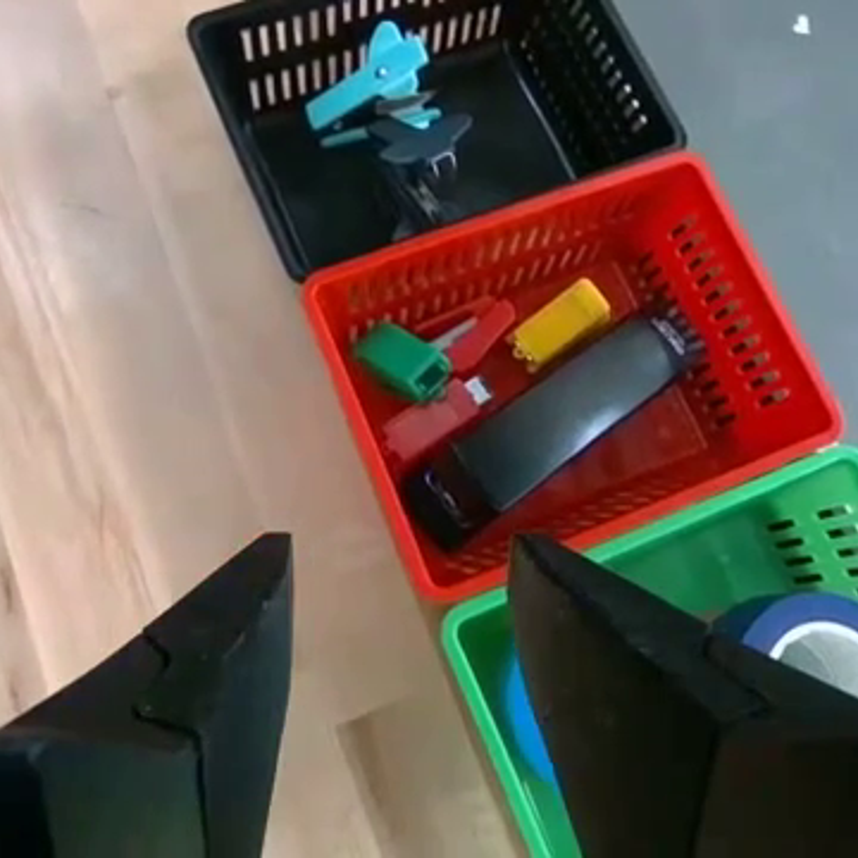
Splitting the image down the middle, would the left piece hold less or more of the red basket at pixel (754, 296) than the right piece?
less
Relative to the black stapler at pixel (551, 430), is a rightward gripper move in the camera view a move toward or away from it?
toward
If this shot were printed on clear film and looked at from the front, would the black stapler at pixel (551, 430) appear on the right or left of the teal remover at pixel (372, 75)?
right
